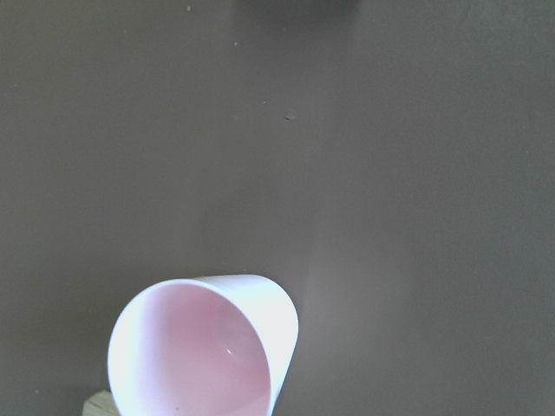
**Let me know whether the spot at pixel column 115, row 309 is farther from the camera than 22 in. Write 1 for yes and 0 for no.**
0

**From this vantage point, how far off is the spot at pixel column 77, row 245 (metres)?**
Close to 0.298 m.

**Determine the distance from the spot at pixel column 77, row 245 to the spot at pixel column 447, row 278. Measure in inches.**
It's about 10.0 in.

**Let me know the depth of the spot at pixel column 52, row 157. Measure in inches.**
Around 12.1 in.

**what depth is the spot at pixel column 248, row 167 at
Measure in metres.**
I'd say 0.259 m.

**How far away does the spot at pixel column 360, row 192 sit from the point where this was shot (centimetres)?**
Around 23.9 cm.

